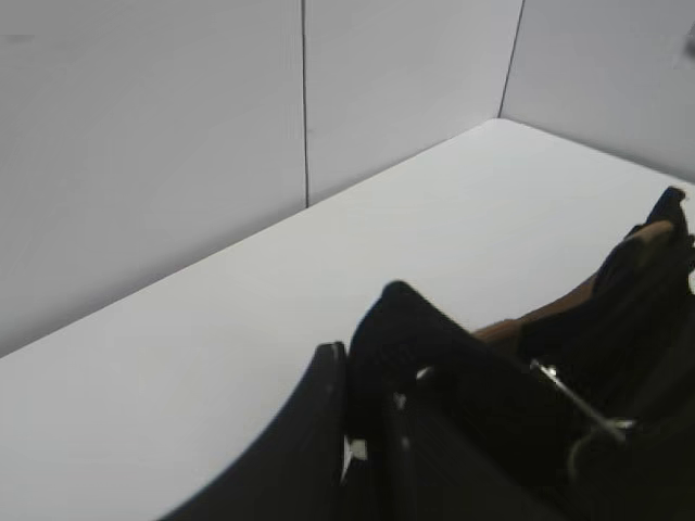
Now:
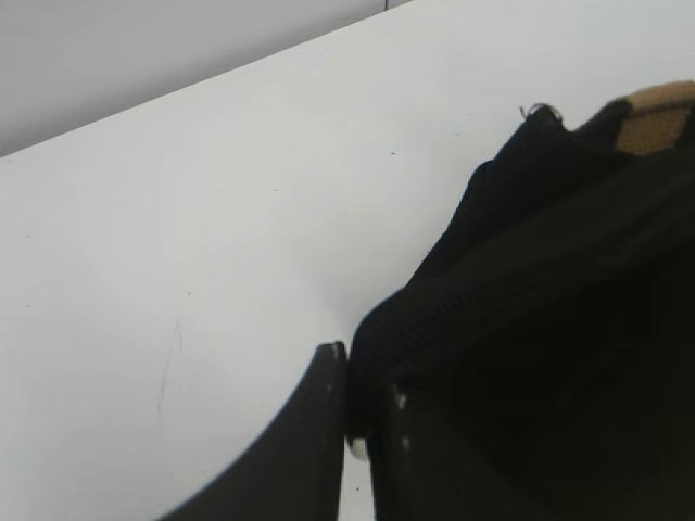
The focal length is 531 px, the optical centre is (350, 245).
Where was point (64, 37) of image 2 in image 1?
out of view
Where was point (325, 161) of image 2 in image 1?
[238, 372]
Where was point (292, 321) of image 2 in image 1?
out of view
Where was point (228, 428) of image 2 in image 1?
out of view
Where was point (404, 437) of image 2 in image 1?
on the gripper
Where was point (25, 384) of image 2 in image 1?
out of view
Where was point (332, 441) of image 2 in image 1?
on the gripper
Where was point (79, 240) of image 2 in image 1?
out of view
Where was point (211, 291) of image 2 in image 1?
out of view
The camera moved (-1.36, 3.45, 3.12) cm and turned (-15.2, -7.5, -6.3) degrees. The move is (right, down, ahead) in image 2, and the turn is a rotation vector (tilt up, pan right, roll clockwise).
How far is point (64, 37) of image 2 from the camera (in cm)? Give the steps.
Match in image 1: out of view, so can't triangulate
Depth ≈ 33.4 cm
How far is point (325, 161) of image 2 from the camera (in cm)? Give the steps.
Match in image 1: (238, 372)
Lens distortion: small
Without the rotation = (238, 372) rotated by (15.2, 7.5, 6.3) degrees = (306, 219)
Disparity in y = 219 - 161 = 58 px
Pixels from centre = 219 - 245 = -26 px
Depth = (focal length · move down - pixels from centre · move ahead) / disparity = (531 · 3.45 - (-26) · 3.12) / 58 = (1831.95 - (-81.12)) / 58 = 1913.07 / 58 = 33.0 cm
